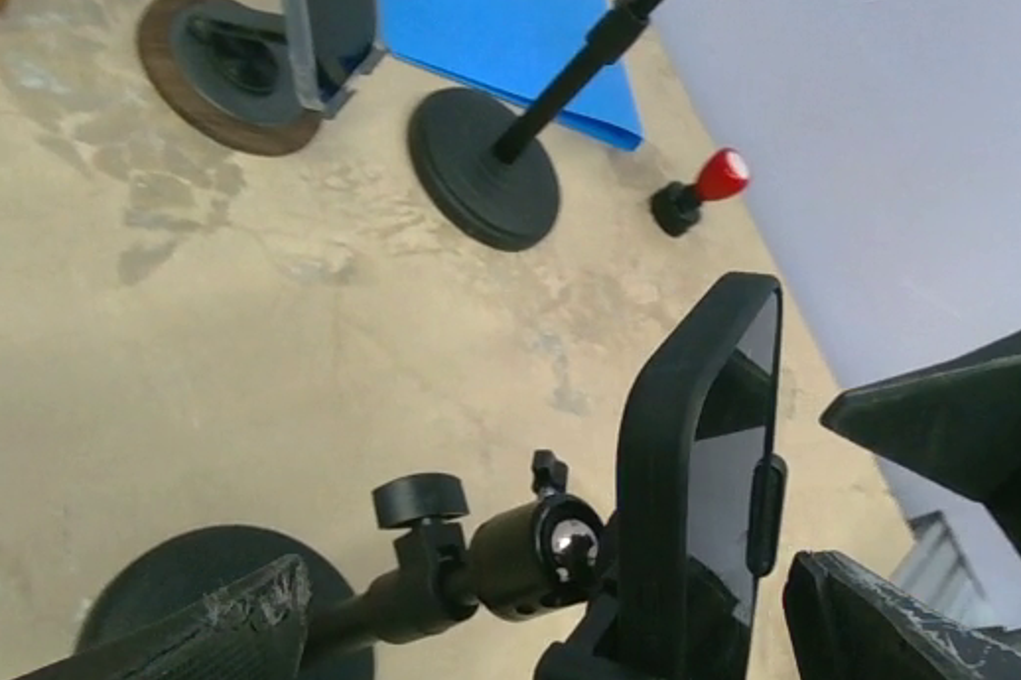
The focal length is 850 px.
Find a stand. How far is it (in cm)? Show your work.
Pixel: (251, 69)
Edge pixels: (163, 100), (375, 12)
Size in pixels = sqrt((375 - 163)**2 + (100 - 12)**2) = 230 px
Physical size ~ 10.9 cm
Depth = focal length * physical size / size in pixels = 850 * 10.9 / 230 = 40.3 cm
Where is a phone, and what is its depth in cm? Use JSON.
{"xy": [698, 470], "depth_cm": 13.7}
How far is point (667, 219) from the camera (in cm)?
67.2
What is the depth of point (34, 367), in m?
0.32
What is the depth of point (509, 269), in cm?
53.0
